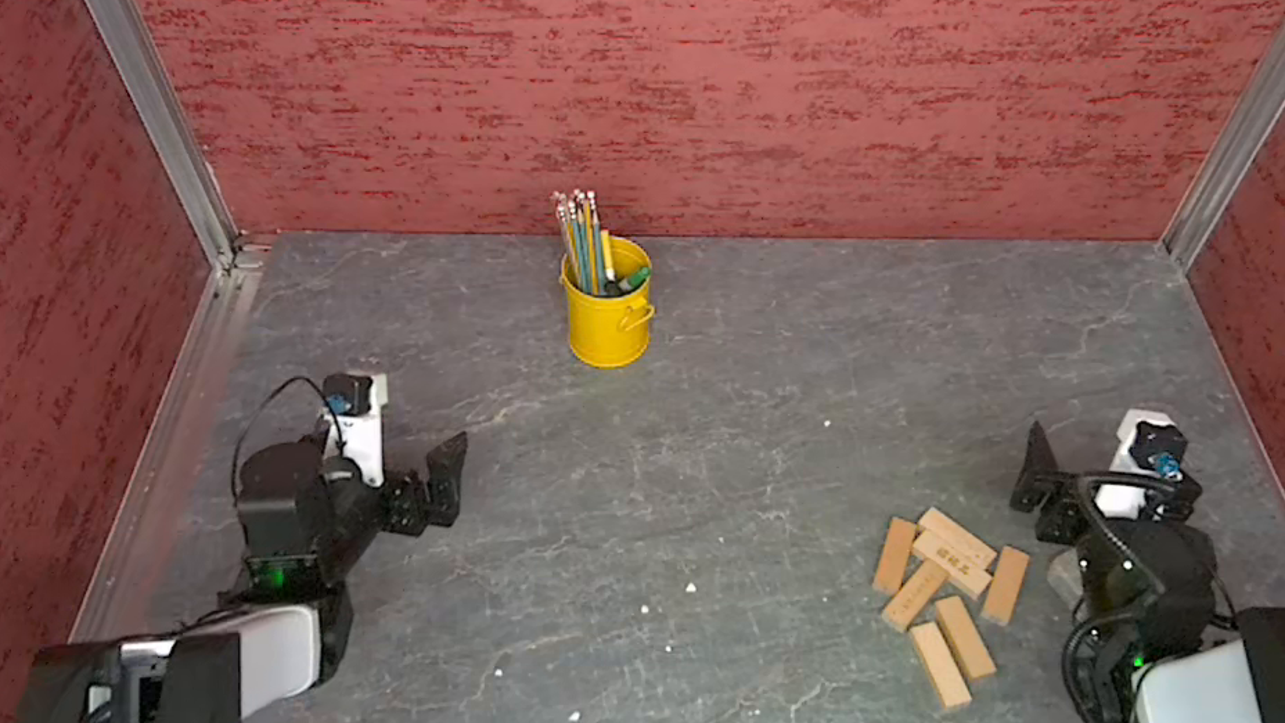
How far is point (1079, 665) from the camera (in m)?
0.74
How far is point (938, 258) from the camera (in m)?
1.23
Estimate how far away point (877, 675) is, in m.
0.90
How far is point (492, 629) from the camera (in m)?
0.93
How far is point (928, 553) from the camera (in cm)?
96.4
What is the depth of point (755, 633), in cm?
92.2
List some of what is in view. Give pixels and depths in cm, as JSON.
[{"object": "bundle of coloured pencils", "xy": [593, 258], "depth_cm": 105.3}, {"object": "yellow metal bucket", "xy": [608, 328], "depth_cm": 106.0}]
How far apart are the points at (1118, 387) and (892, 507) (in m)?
0.32
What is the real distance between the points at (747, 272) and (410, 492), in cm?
54.4
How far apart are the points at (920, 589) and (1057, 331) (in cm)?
39.2
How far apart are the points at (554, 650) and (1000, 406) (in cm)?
54.5
